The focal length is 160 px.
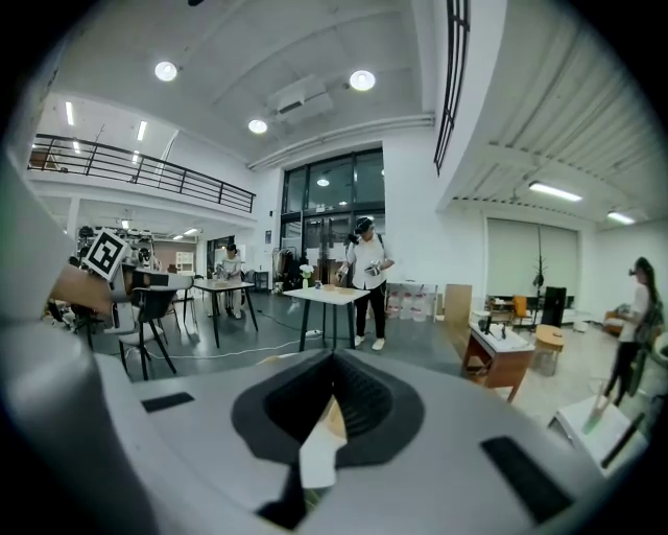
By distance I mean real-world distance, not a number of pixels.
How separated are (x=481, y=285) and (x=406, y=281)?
5.857 feet

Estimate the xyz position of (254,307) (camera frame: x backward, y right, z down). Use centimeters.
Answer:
(-327.9, -183.7, 84.6)

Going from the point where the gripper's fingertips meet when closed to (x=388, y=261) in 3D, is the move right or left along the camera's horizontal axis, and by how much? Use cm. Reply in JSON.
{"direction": "right", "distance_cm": 63.0}

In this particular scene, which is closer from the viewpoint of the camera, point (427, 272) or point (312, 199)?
point (427, 272)

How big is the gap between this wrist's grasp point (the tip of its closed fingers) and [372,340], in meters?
2.24

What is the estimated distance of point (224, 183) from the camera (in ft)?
13.27

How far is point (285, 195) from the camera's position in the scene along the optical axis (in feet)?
16.53

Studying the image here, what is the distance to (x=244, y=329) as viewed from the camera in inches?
85.59

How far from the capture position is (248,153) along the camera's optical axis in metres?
4.50

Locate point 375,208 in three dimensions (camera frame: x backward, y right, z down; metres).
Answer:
(-3.853, 1.016, -1.590)

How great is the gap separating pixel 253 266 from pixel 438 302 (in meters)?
5.60

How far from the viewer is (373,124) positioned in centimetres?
312.4

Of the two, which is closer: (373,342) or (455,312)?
(373,342)

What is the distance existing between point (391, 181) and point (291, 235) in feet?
11.00

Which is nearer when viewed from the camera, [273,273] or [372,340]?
[372,340]

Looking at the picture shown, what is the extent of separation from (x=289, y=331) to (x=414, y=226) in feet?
10.88

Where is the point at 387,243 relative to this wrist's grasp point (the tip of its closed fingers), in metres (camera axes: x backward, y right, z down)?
(-1.726, 0.632, -0.367)

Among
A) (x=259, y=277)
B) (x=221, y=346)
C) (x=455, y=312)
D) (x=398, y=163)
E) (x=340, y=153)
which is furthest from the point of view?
(x=259, y=277)

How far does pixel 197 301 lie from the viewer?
3.29 metres

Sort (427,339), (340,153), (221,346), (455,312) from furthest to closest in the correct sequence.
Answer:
(340,153) > (455,312) > (427,339) > (221,346)

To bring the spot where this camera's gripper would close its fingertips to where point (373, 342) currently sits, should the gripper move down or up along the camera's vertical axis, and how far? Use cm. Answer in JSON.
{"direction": "down", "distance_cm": 92.9}

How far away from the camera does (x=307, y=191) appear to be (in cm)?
474.3

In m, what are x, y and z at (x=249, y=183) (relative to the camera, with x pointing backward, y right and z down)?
(-4.924, -3.126, -3.165)

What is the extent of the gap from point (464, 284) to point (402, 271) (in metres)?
1.46

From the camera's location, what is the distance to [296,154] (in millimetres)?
4425

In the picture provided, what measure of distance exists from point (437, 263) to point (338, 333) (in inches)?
102.21

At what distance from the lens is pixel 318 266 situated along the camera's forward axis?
15.098 feet
